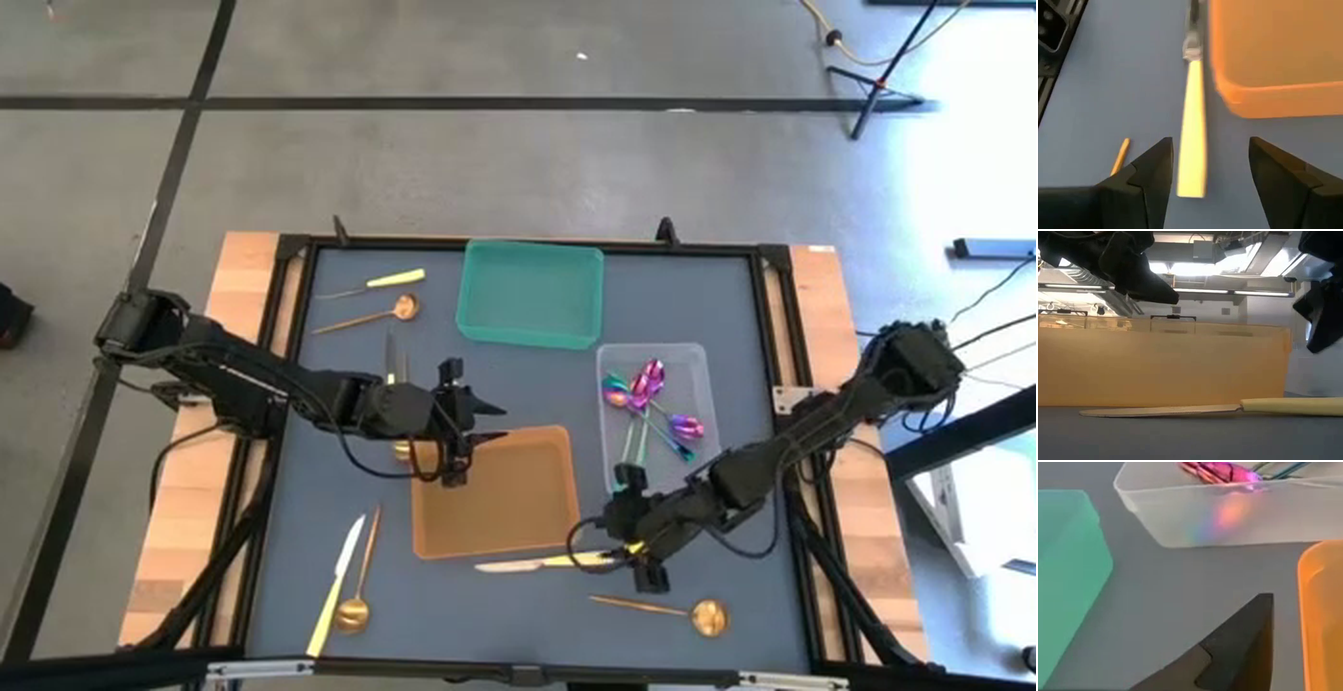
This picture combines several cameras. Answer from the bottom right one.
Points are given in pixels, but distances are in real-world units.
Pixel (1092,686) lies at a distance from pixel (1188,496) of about 0.143 m.
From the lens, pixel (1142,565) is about 0.354 m away.
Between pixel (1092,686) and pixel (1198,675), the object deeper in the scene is pixel (1092,686).
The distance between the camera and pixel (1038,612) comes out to 0.284 m.
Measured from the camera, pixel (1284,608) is 0.283 m away.
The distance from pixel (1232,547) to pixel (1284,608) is 0.077 m.
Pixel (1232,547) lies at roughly 0.336 m from the camera.
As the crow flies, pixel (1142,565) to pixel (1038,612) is 0.094 m.
